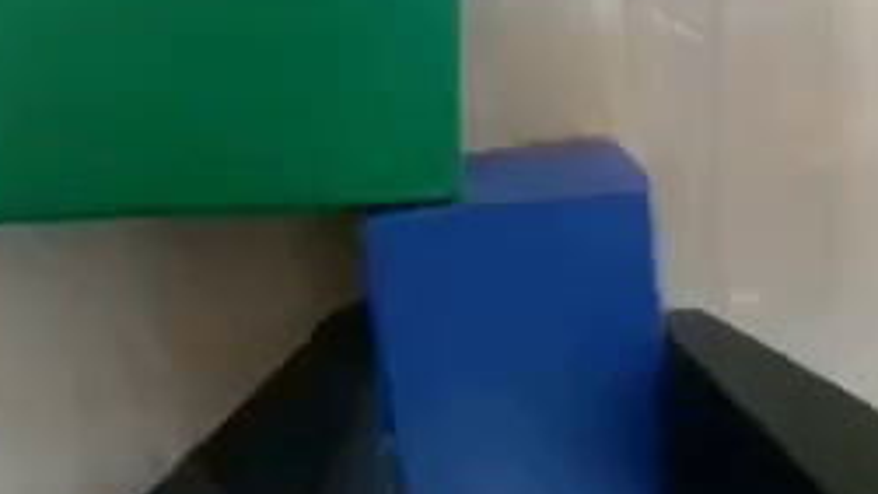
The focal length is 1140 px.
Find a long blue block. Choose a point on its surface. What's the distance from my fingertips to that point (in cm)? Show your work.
Where the fingertips would meet: at (512, 361), depth: about 10.9 cm
Long blue block: at (508, 278), depth: about 8.8 cm
Ahead = object depth - fingertip depth = 8.8 - 10.9 = -2.1 cm
Right of the fingertips: about -0.2 cm
Down from the fingertips: about -1.0 cm
Distance = sqrt(ahead^2 + right^2 + down^2) = sqrt((-2.1)^2 + (-0.2)^2 + (-1.0)^2) = 2.3 cm
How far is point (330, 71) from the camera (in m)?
0.082
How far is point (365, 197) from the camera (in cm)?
8.5
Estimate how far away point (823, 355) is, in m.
0.109
